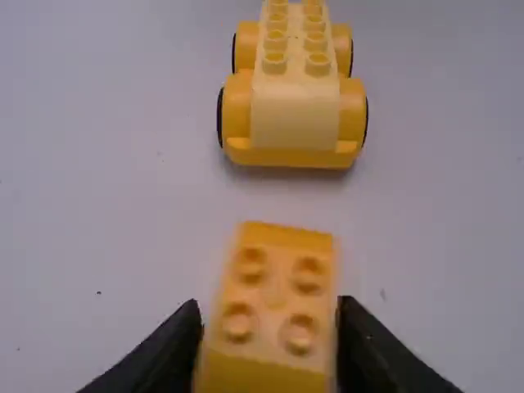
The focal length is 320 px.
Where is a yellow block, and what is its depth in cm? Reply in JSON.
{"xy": [268, 341], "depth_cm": 8.0}
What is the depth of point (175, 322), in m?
0.08
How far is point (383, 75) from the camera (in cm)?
18.6
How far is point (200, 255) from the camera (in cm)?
11.6
